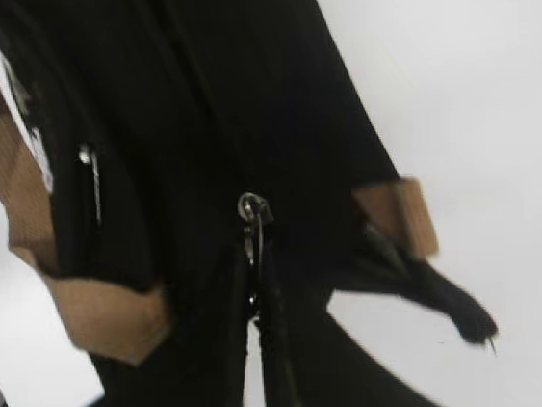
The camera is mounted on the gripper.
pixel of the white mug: white mug not found
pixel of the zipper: x=258, y=260
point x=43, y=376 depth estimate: 0.306m
